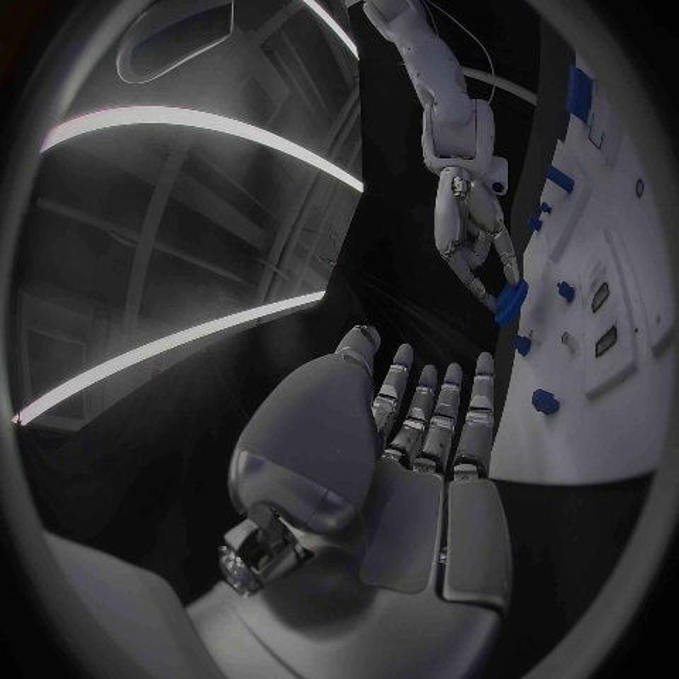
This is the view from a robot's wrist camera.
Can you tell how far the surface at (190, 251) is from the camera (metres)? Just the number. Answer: 1.467
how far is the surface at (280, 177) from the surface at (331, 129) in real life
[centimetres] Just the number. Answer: 85.8
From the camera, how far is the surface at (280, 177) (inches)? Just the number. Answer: 75.5
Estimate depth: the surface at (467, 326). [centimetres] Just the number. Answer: 100.5
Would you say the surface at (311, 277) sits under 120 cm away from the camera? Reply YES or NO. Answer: NO
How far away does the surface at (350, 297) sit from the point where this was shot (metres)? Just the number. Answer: 1.358
